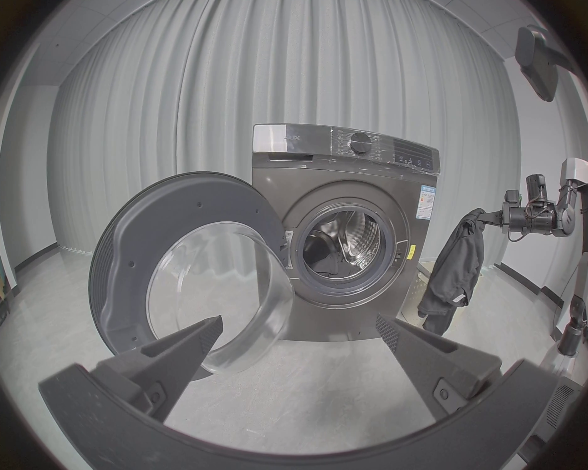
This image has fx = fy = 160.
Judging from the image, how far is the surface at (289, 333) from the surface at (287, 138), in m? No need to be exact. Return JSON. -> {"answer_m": 0.74}
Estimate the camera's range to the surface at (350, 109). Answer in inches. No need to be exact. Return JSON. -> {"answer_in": 32}
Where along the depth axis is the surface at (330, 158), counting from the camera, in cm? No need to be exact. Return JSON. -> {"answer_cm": 41}
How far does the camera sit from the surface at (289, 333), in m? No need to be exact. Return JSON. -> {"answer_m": 0.66}
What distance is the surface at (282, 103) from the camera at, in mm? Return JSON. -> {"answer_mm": 817}
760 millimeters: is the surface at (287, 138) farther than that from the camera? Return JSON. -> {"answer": false}
